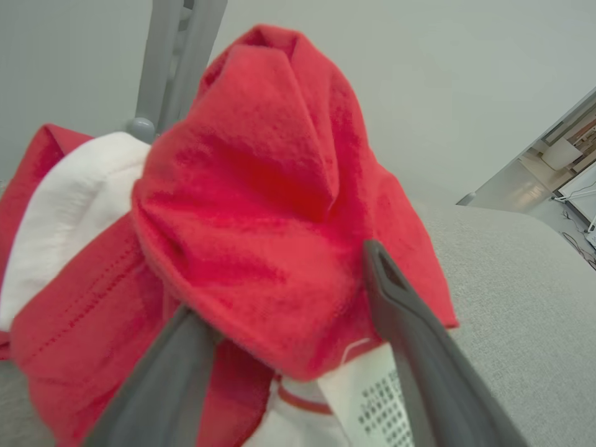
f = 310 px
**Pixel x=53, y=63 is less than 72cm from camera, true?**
Yes

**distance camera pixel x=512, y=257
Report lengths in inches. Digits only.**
17.9

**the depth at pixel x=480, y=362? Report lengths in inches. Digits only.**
10.0

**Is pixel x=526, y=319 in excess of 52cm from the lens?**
No

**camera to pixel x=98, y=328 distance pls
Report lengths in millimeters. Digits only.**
96

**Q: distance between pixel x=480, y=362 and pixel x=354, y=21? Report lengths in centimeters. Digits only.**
47.7

